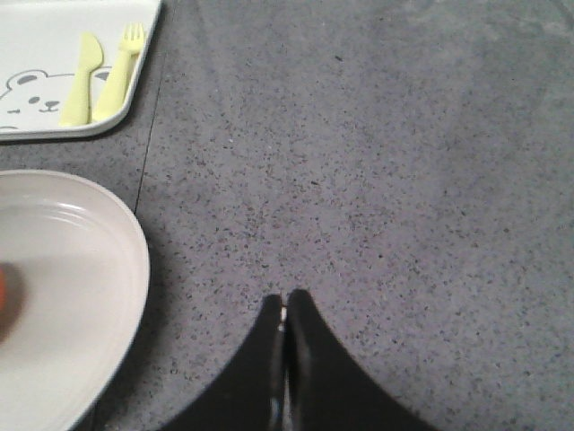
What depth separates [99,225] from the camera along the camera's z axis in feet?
0.911

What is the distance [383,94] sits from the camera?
0.391 m

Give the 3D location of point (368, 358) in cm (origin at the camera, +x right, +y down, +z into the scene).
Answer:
(4.3, 7.9, 22.8)

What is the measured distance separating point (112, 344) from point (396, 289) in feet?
0.516

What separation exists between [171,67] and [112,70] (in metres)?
0.054

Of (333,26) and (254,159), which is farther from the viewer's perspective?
(333,26)

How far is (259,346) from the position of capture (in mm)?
86

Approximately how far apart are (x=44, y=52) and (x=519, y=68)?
460mm

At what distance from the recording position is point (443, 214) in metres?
0.295

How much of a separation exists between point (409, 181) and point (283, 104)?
133 millimetres

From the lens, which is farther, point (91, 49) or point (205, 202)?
point (91, 49)

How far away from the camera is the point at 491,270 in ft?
0.864

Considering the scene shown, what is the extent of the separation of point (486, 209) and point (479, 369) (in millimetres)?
114

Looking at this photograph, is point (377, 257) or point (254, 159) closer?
point (377, 257)

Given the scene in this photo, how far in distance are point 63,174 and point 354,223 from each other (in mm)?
191

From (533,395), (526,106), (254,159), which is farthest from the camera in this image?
(526,106)

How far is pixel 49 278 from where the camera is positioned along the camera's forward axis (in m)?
0.267

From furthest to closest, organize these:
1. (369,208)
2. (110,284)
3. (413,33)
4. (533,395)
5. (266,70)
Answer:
(413,33) → (266,70) → (369,208) → (110,284) → (533,395)

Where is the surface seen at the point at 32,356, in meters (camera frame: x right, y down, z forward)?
(-0.131, 0.079, 0.233)

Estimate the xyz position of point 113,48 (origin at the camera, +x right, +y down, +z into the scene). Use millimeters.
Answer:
(-171, -156, 446)

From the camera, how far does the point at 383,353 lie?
230mm

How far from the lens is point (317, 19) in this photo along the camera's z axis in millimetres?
495

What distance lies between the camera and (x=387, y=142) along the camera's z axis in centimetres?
34.7
